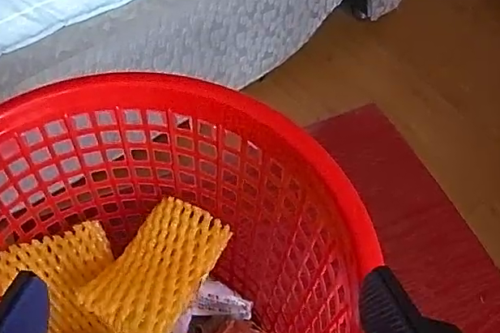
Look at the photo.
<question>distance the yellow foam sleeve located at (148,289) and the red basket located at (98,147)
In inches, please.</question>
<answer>2.9</answer>
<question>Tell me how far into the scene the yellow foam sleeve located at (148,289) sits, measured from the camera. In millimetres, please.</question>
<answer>234</answer>
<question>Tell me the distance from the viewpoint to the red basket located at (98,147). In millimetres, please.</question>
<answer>244</answer>
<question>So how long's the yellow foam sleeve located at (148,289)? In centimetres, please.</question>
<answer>7.7</answer>
